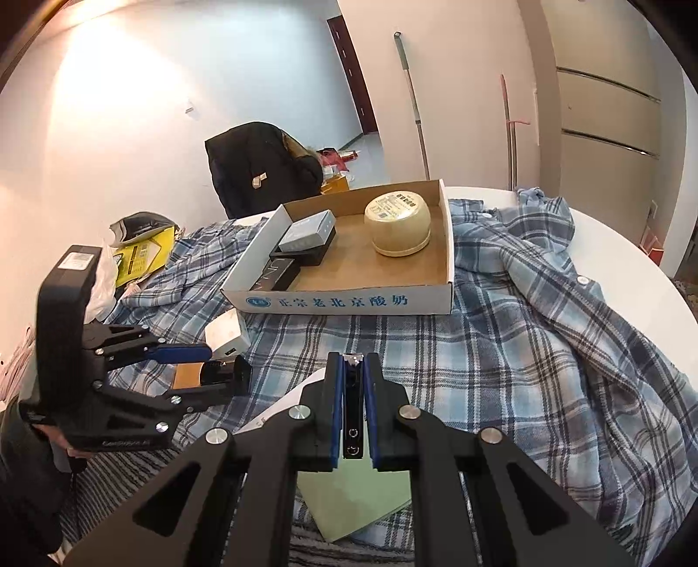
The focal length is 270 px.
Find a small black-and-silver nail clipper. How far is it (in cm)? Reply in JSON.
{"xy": [352, 410], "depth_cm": 10.1}
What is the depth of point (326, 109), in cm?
297.0
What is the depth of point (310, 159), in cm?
135.1
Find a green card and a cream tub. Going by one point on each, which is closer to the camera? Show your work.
Green card: pixel (357, 497), depth: about 13.1 cm
Cream tub: pixel (397, 227), depth: about 26.2 cm
Depths: 13.1 < 26.2
Closer to the camera: green card
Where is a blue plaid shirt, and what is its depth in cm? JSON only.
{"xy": [545, 340], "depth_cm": 15.8}
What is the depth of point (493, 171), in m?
1.27
